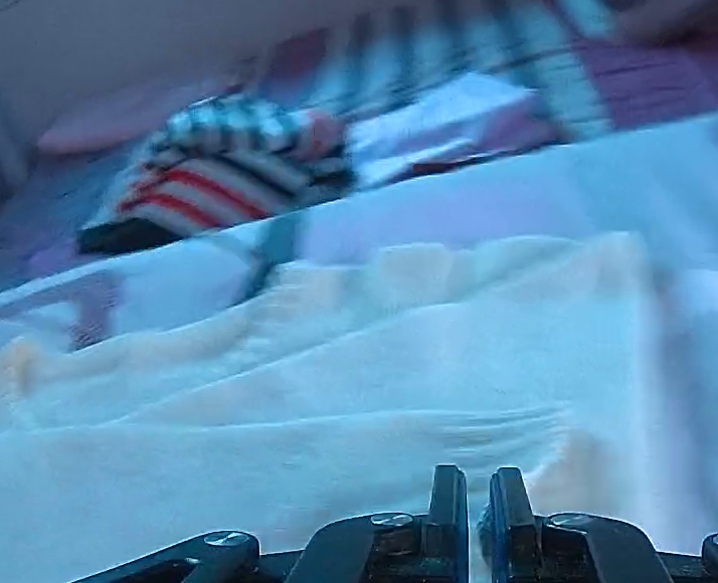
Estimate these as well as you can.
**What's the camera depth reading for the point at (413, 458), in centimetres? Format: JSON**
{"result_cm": 22.2}

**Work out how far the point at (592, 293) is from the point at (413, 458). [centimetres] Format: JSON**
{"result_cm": 8.7}

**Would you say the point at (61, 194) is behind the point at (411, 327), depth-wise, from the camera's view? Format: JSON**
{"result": true}

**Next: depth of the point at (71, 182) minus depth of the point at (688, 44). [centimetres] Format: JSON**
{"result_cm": 44.1}

